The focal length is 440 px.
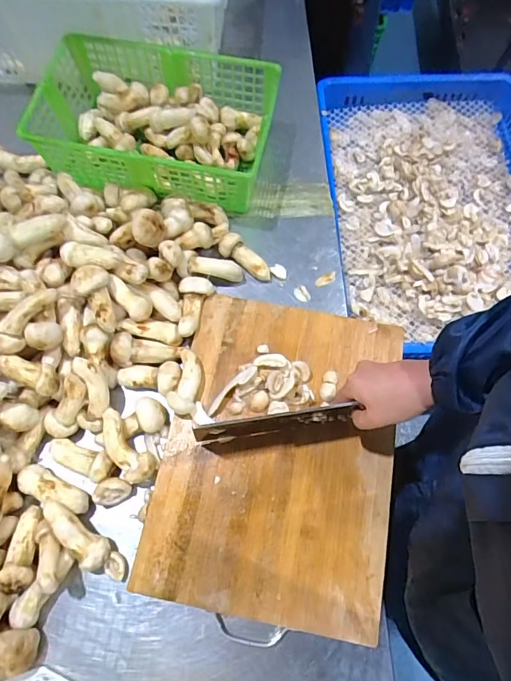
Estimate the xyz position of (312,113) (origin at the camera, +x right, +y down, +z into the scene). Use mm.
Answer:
(100, -398, 766)

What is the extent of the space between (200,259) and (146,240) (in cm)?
7.8

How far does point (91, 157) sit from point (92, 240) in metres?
0.15

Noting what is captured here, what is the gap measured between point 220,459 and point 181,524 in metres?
0.09

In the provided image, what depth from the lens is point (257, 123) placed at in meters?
0.71

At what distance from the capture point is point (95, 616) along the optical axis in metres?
0.49

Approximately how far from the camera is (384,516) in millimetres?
518

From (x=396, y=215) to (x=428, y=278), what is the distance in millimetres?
151

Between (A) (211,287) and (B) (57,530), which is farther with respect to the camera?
(A) (211,287)

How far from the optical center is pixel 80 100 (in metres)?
0.77

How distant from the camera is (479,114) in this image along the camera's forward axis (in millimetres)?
912

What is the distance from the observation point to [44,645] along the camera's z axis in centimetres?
48.0

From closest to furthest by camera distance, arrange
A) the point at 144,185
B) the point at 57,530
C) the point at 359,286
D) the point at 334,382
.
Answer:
the point at 57,530 < the point at 334,382 < the point at 144,185 < the point at 359,286

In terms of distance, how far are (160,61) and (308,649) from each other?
0.85m

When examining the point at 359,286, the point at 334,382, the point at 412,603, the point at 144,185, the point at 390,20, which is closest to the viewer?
the point at 412,603

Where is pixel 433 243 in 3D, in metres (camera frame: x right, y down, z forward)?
(0.314, -0.172, 0.773)

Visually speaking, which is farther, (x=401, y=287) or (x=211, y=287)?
(x=401, y=287)

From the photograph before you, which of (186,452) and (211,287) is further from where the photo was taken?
(211,287)

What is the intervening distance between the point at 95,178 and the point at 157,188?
0.343 ft

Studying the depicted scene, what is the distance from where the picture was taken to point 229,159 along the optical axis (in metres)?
0.69

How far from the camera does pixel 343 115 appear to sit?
36.29 inches

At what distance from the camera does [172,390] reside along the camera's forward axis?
55.2 centimetres

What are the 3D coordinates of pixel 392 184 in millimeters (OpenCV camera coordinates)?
(268, -305, 855)
